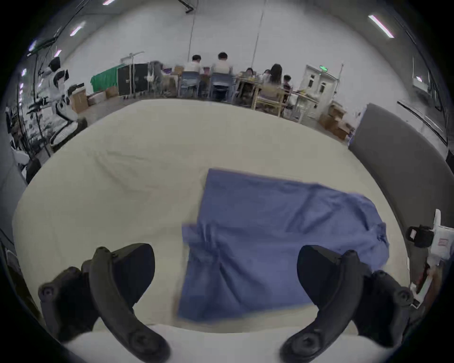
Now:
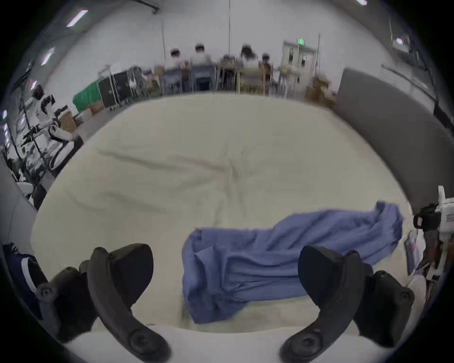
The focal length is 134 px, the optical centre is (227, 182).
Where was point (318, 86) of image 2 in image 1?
[333, 114]
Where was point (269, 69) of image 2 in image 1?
[288, 90]
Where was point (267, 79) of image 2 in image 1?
[284, 100]
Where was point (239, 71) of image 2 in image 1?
[258, 87]
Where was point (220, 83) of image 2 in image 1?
[237, 95]
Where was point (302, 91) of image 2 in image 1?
[316, 117]
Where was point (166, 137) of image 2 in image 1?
[161, 147]
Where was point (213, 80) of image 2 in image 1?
[231, 90]
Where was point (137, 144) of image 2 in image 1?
[128, 148]
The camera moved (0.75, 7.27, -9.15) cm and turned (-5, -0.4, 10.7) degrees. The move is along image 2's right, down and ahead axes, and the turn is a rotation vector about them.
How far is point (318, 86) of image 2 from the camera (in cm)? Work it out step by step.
Same point in image 1: (333, 114)
Lens distortion: too large to triangulate
Depth by eye ≈ 363.6 cm
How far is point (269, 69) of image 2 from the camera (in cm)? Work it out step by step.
Same point in image 1: (288, 90)
Lens distortion: too large to triangulate
Depth by eye ≈ 235.5 cm
